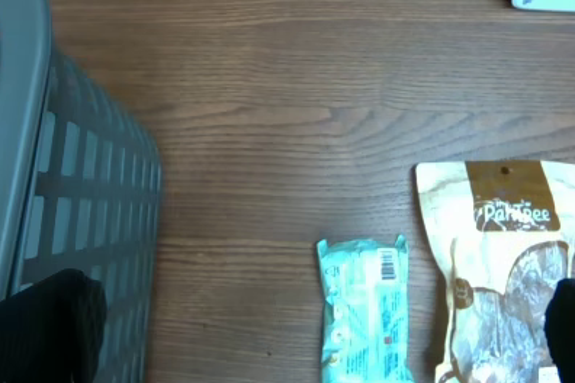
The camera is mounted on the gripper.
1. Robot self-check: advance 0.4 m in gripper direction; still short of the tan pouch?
no
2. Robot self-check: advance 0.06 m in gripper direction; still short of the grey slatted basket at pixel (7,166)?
no
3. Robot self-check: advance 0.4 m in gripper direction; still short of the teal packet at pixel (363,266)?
no
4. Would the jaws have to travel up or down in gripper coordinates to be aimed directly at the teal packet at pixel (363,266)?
down
